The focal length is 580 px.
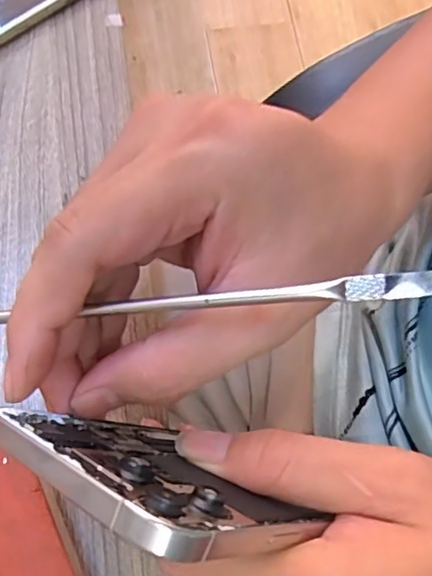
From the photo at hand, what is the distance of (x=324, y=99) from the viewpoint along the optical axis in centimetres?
50.1

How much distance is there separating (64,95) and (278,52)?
110.9 centimetres

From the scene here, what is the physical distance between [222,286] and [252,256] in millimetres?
12

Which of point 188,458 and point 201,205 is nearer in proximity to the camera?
point 201,205

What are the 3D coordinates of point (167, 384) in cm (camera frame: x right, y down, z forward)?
(-1.6, 3.1, 17.7)

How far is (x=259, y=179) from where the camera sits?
0.17 metres

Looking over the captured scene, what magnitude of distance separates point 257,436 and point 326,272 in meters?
0.06

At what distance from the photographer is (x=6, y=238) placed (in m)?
0.27

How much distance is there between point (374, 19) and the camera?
4.549 ft

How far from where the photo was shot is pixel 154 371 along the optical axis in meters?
0.18

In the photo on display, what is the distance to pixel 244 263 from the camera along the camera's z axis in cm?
18.0

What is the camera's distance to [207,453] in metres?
0.19

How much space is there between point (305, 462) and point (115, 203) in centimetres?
9.6

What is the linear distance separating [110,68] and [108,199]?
0.19 meters

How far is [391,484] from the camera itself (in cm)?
17.6

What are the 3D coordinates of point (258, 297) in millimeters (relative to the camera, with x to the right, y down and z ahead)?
(11, 4, 170)

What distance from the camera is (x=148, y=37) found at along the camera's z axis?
1.30m

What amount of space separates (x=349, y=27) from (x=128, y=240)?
1.34m

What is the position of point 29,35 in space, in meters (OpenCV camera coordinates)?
(-0.103, -0.134, 0.322)
